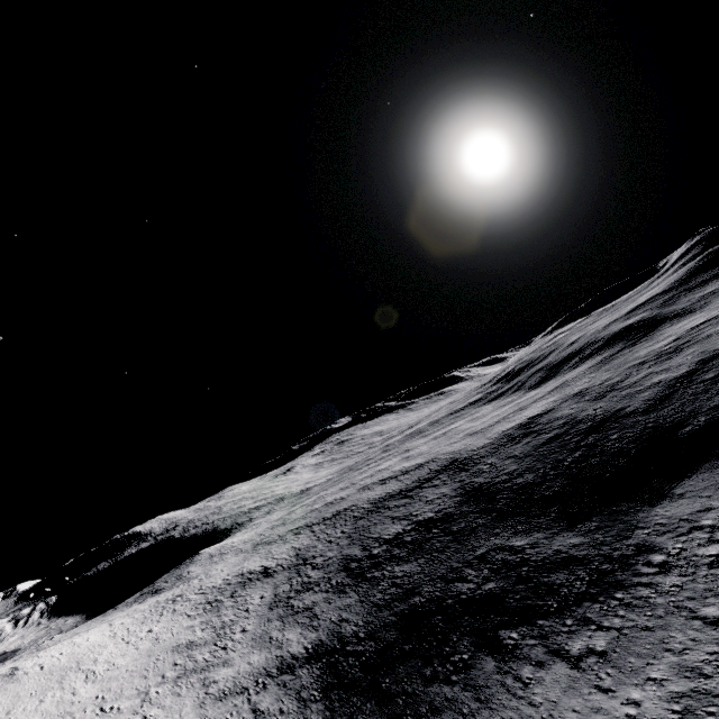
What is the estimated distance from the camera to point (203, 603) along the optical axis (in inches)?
2456

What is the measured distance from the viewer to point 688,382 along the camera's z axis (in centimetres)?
4659

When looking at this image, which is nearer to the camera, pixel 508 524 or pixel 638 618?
pixel 638 618

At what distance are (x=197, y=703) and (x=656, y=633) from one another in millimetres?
43413

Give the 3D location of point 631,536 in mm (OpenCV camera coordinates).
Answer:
(23551, 15296, 31078)

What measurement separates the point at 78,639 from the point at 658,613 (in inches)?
3109

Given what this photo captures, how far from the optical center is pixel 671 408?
143 feet

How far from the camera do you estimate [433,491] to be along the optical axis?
67.1 meters

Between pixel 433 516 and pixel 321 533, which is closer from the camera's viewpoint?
pixel 433 516

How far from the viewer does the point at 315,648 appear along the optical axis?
40.6 metres

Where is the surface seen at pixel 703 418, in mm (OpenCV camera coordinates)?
(36337, 6224, 37938)

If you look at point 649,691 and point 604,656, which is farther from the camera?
point 604,656

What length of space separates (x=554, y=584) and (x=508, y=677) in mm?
8979

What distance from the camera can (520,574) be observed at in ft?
115

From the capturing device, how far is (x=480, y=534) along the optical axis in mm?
45156

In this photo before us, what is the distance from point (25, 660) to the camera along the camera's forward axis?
5547 cm

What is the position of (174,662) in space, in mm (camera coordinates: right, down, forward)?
(-23984, 39293, 46656)

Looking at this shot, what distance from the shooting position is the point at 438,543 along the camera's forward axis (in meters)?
48.7

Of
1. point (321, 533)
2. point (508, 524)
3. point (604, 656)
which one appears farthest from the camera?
point (321, 533)

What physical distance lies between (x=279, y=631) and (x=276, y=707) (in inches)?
463

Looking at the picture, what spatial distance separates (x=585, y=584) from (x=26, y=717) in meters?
61.0

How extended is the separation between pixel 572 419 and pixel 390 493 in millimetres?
39555

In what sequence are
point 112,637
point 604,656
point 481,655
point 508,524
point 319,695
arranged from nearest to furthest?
point 604,656 → point 481,655 → point 319,695 → point 508,524 → point 112,637
